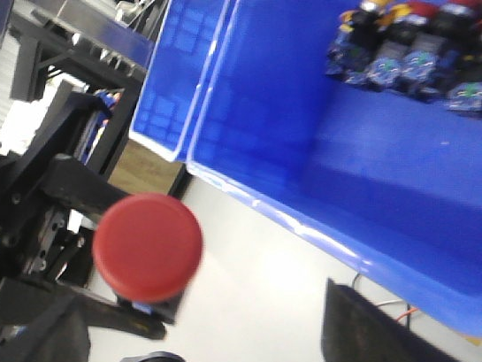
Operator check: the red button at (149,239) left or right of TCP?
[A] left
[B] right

A

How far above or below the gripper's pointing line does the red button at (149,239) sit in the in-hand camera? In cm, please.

Up by 0.7 cm.

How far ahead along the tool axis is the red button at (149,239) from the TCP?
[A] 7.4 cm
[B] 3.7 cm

B

